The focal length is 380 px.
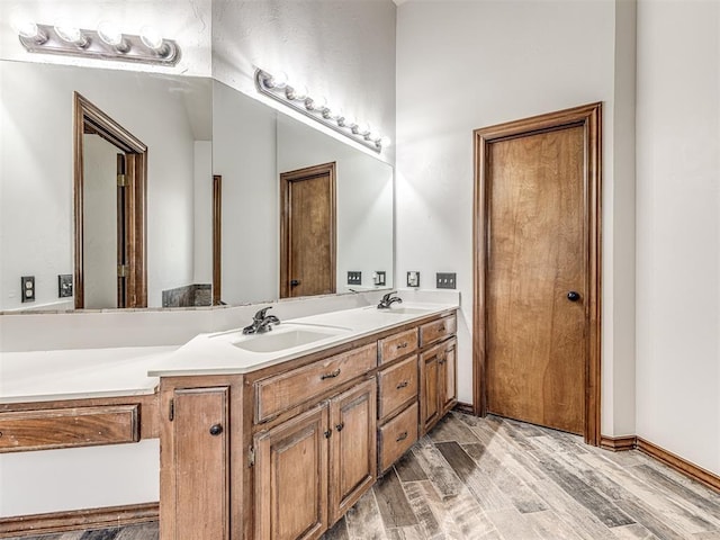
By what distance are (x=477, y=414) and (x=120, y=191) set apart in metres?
2.57

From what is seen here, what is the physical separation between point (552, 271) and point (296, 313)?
1667 millimetres

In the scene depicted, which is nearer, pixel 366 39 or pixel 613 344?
pixel 613 344

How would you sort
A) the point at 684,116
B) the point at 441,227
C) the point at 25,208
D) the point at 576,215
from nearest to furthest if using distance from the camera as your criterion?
the point at 25,208
the point at 684,116
the point at 576,215
the point at 441,227

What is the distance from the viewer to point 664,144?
2104mm

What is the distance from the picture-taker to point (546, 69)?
244 centimetres

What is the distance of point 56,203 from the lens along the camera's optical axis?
1588 millimetres

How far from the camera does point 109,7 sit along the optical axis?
5.34 ft

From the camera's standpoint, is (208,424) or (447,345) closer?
(208,424)

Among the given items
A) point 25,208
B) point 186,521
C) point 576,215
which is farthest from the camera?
point 576,215

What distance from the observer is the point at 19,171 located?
1.55 metres

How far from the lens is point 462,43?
278cm

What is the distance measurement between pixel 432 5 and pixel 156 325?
2.96 metres

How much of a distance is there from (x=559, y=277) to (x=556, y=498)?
1.28 m

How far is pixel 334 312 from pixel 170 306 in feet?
3.33

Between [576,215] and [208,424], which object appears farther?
[576,215]

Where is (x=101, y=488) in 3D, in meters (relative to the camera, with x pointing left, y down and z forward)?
(1.09, 0.92, 1.61)

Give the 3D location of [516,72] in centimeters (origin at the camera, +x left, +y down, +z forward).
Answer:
(-105, -132, 255)

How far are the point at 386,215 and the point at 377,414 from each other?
5.35 ft

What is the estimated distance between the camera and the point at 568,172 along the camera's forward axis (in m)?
2.41

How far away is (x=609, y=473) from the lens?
201 cm

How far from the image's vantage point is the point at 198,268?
1766 millimetres

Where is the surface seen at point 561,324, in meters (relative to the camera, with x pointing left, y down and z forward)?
(-1.30, 0.35, 2.45)
